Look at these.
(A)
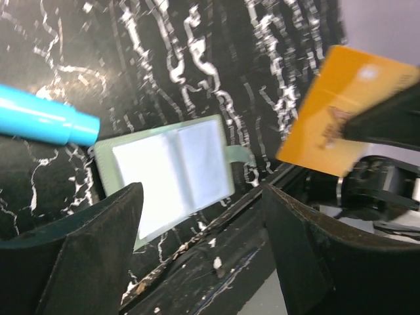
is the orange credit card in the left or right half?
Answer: Right
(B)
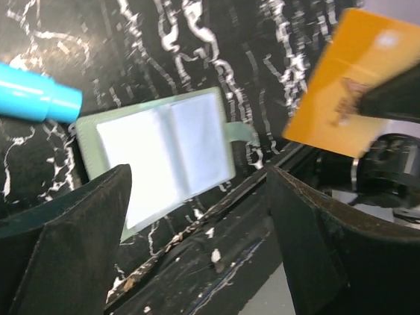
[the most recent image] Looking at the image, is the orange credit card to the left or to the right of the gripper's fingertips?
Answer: Right
